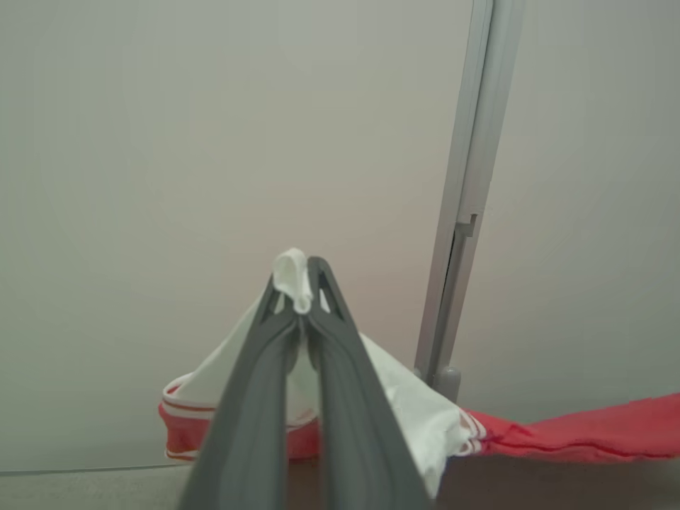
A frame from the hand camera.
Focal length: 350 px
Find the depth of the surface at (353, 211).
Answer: About 19.1 inches.
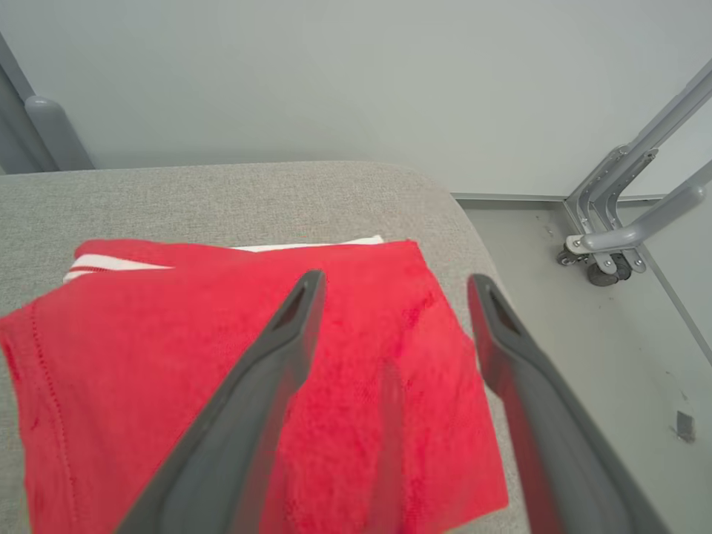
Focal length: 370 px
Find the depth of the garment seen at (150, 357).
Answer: About 6.6 inches.
